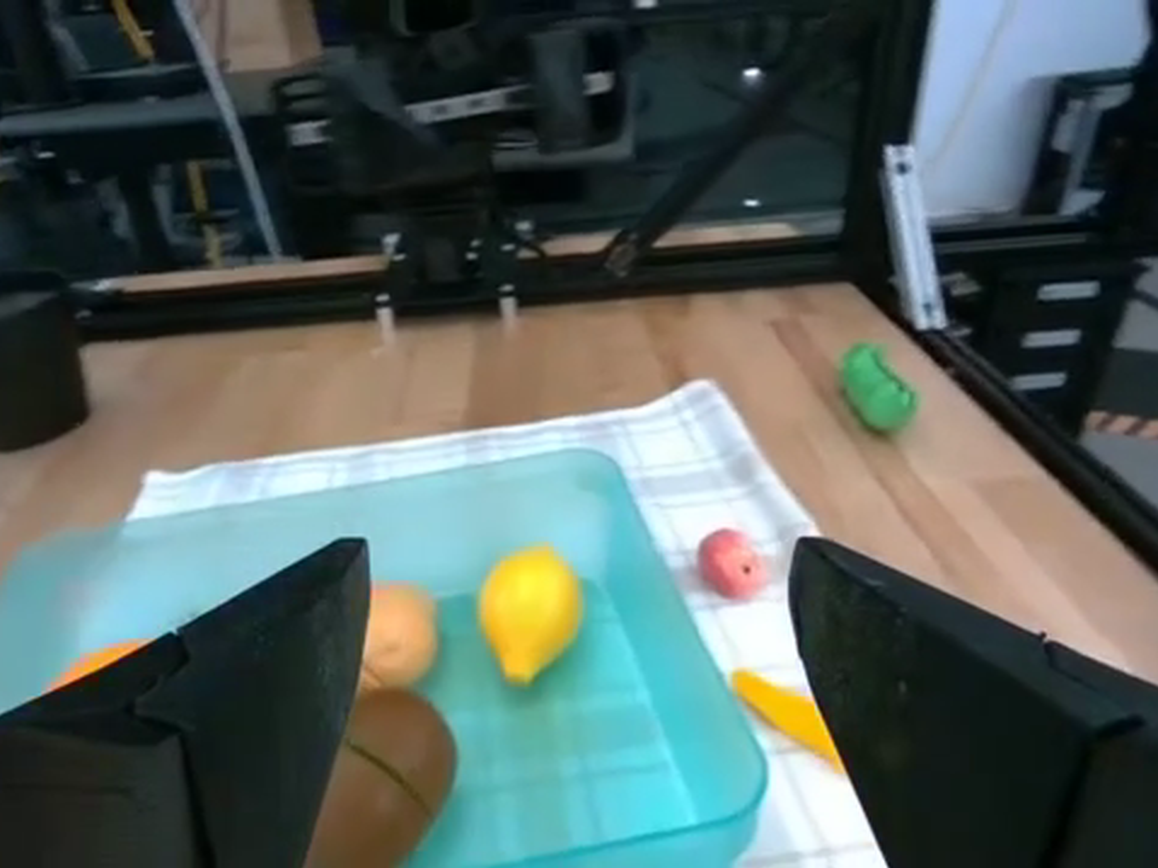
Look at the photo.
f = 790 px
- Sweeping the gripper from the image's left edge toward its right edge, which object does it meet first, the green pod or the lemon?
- the lemon
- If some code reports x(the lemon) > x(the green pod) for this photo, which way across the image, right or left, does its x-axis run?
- left
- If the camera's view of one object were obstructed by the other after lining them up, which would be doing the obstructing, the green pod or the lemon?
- the lemon
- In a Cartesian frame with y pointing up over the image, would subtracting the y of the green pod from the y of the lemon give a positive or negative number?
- negative
